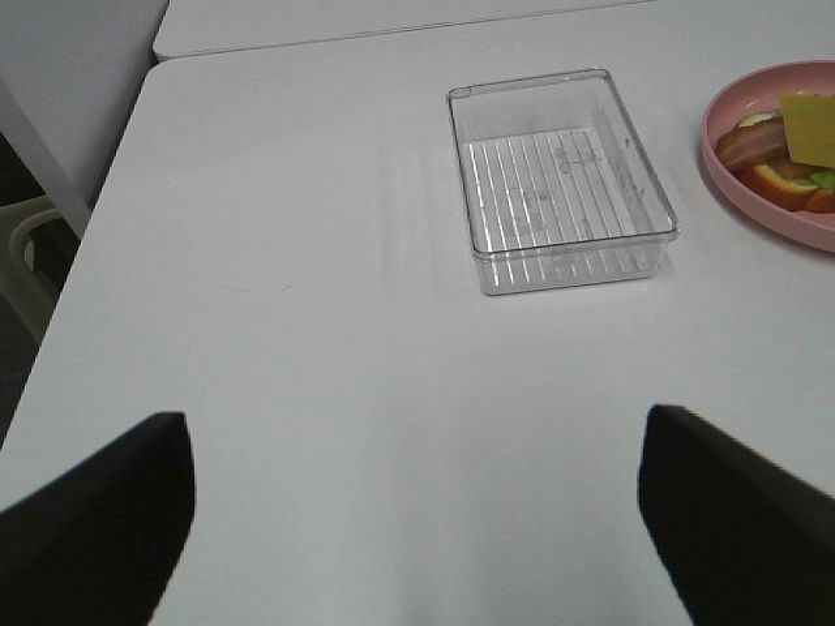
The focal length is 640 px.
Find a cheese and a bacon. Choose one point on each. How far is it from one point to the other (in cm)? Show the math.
Cheese: at (806, 114), depth ≈ 45.8 cm
Bacon: at (754, 144), depth ≈ 48.1 cm
Offset across the image ≈ 2.9 cm
Depth offset = 48.1 − 45.8 = 2.3 cm
Straight-line distance = √(offset across the image² + depth offset²) = √(2.9² + 2.3²) = 3.7 cm
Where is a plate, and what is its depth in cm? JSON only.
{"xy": [749, 97], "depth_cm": 53.6}
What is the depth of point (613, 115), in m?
0.506
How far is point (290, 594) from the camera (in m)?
0.336
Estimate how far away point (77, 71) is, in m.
0.575
